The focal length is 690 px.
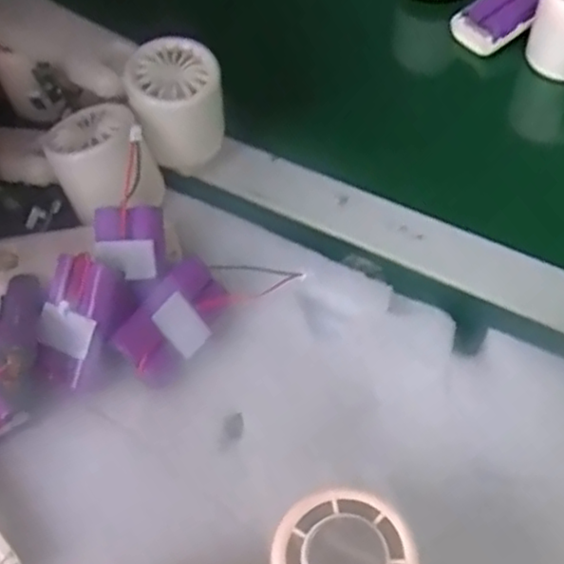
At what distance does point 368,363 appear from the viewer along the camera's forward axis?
1.183ft

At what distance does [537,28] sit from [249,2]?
0.702m

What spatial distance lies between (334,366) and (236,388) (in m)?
0.053

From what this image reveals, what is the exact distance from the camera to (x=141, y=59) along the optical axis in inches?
16.56

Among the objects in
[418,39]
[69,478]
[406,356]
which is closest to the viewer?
[69,478]

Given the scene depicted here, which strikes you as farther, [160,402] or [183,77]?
[183,77]

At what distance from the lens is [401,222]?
0.423 meters

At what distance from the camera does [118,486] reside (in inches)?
12.86

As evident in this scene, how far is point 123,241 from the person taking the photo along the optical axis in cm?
36.7

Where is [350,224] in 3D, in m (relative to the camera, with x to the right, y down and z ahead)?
(0.043, -0.033, 0.429)

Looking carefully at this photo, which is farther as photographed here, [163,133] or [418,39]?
[418,39]

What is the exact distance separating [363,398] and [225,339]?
0.259 ft

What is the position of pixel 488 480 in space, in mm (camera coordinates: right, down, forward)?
(104, 100, 333)

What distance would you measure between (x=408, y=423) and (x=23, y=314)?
0.710 feet

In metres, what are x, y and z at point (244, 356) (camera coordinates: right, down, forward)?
(-0.020, 0.041, 0.362)

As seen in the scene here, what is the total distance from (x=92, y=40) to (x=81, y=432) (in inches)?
9.53

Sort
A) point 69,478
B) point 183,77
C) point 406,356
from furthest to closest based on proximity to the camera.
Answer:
1. point 183,77
2. point 406,356
3. point 69,478

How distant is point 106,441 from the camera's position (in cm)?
33.7

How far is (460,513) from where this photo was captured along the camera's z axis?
1.073ft

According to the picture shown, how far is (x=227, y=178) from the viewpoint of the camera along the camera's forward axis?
45.5 cm

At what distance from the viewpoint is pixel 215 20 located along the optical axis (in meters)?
1.154

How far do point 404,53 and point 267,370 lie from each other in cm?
34.9

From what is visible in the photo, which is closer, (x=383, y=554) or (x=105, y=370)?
(x=383, y=554)
